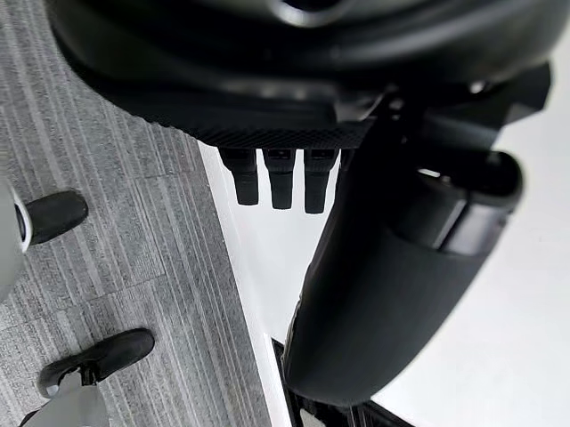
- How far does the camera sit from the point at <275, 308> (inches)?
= 22
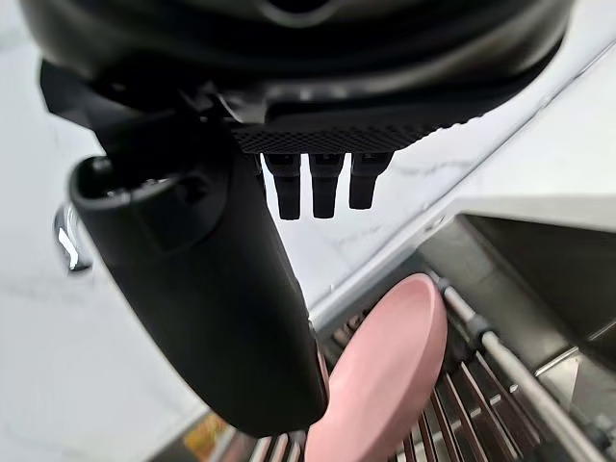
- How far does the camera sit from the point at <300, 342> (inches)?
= 3
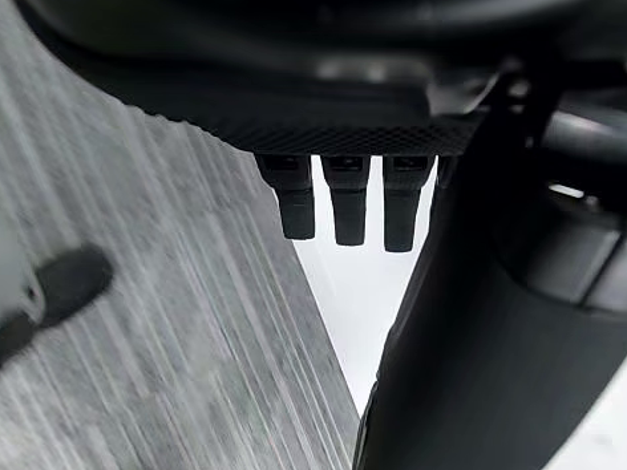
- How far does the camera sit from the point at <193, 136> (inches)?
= 24
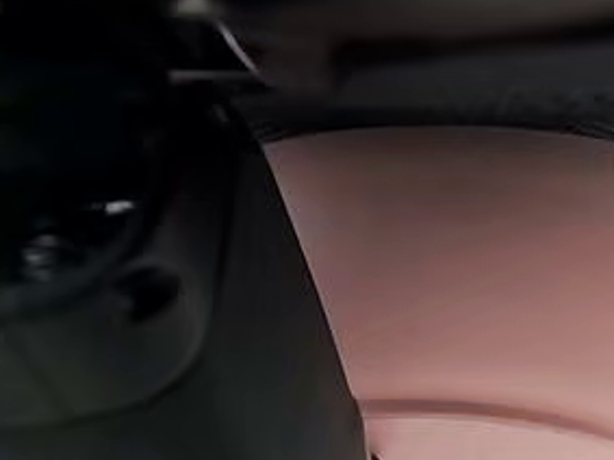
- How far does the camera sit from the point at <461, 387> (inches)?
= 4
